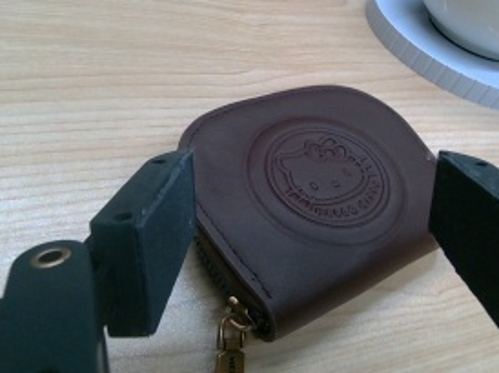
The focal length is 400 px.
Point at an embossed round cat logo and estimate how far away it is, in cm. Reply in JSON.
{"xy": [323, 168], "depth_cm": 15.1}
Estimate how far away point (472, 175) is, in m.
0.09
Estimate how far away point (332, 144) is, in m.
0.16
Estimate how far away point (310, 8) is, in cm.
29.6
